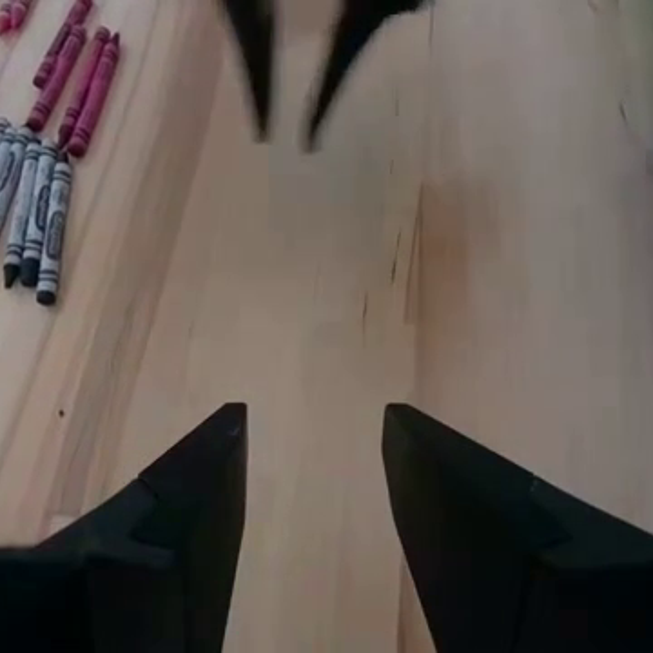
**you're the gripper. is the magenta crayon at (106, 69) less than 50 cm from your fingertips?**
yes

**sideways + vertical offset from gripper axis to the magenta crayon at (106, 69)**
left: 10.6 cm and up: 8.2 cm

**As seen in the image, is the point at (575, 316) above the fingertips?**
yes

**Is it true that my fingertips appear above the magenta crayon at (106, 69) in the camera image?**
no

